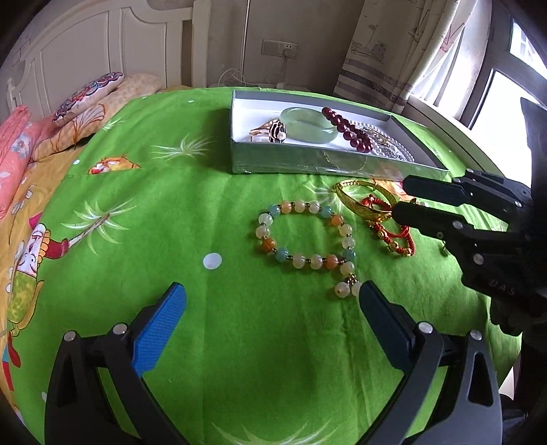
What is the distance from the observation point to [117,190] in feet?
0.505

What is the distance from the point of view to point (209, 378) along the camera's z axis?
0.086 m

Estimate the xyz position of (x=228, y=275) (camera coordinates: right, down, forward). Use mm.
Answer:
(-27, 31, 126)

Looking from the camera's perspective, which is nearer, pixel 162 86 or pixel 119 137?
pixel 119 137

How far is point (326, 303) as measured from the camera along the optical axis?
0.402 feet

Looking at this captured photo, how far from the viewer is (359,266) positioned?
0.142 m

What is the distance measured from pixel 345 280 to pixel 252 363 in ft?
0.258

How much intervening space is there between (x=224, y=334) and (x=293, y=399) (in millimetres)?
54

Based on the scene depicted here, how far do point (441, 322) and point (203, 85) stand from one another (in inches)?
44.94

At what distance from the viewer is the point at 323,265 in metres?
0.139

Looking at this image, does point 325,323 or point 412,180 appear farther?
point 412,180

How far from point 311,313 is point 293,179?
0.393 ft

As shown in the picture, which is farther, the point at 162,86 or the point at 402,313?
the point at 162,86

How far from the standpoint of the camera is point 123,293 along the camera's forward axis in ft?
0.344

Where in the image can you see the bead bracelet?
[304,241]

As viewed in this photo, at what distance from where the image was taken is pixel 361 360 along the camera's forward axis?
100 mm

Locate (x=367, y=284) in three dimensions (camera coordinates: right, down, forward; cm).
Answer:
(5.0, 3.1, 10.1)

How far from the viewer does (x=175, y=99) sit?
0.989 ft
